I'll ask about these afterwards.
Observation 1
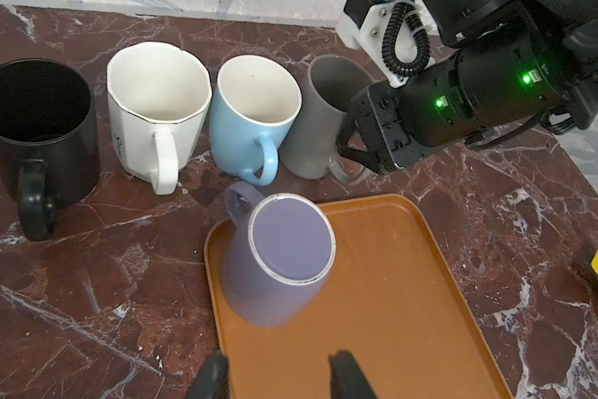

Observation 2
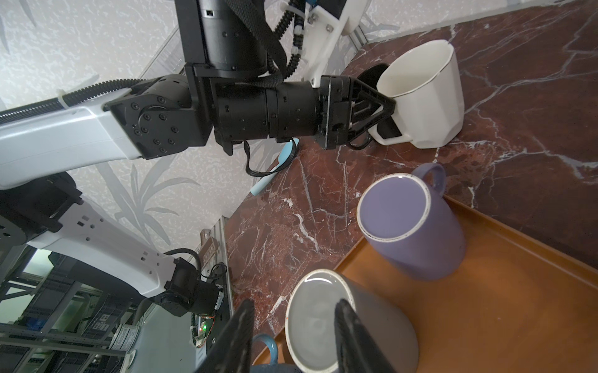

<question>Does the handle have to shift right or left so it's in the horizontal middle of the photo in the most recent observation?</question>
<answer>left</answer>
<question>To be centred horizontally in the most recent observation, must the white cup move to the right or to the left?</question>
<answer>left</answer>
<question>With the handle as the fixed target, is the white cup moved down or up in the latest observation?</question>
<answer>down</answer>
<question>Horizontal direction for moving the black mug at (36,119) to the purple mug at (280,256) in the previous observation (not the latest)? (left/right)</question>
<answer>right</answer>
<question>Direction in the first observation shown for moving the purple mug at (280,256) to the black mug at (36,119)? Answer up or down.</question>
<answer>up</answer>
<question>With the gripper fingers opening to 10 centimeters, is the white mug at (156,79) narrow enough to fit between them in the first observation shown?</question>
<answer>yes</answer>
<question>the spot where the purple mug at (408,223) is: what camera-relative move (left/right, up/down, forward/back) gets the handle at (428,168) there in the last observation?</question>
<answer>left 4.5 centimeters / down 5.1 centimeters / back 4.1 centimeters</answer>
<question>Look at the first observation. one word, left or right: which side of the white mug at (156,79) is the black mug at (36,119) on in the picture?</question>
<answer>left</answer>
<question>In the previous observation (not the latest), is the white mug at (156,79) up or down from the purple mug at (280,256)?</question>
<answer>up</answer>
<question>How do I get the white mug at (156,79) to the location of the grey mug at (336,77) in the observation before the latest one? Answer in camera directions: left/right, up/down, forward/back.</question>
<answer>right 17.9 centimeters / up 1.5 centimeters / forward 6.5 centimeters</answer>
